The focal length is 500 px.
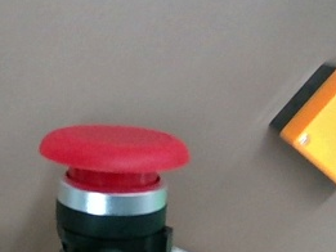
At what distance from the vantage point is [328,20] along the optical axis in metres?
0.425

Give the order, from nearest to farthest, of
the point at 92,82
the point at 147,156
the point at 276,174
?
the point at 147,156
the point at 92,82
the point at 276,174

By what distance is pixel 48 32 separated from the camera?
1.324 ft

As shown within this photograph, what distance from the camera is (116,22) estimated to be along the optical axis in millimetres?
407

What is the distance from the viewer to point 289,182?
452mm

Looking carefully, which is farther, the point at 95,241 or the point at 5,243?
the point at 5,243

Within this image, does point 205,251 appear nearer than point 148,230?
No

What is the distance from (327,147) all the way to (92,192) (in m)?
0.296

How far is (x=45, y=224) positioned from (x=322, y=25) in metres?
0.294

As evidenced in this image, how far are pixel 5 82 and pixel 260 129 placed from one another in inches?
8.69

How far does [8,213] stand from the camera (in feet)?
1.418

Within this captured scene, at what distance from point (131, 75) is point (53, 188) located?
12.1 centimetres

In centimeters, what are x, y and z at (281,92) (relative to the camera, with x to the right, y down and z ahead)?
(9.6, -2.9, 43.4)

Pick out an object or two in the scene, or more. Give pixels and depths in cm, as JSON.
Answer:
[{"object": "red cap", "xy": [115, 149], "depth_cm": 12.3}]

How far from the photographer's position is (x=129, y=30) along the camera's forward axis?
0.410 meters

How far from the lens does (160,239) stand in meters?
0.131

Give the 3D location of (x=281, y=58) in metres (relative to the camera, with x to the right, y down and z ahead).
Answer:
(0.095, -0.057, 0.428)

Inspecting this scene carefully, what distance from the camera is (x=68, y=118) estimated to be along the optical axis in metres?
0.420
